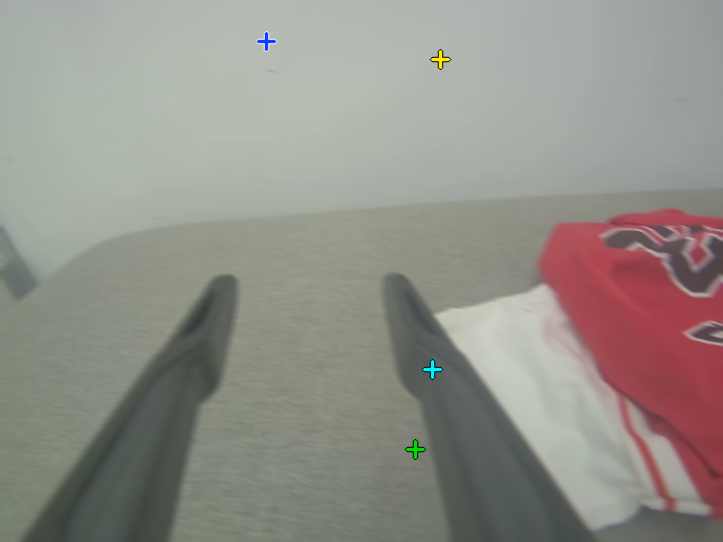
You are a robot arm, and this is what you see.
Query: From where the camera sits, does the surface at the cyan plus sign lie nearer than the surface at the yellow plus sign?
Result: yes
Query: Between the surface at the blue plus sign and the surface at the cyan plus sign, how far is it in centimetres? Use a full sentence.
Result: distance from the surface at the cyan plus sign to the surface at the blue plus sign is roughly 59.9cm
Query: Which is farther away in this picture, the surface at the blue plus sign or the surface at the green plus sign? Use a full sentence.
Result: Of the surface at the blue plus sign and the surface at the green plus sign, the one farther from the camera is the surface at the blue plus sign.
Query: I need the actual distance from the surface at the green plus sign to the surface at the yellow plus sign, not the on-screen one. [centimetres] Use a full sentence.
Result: The distance separating the surface at the green plus sign and the surface at the yellow plus sign is roughly 54.8cm.
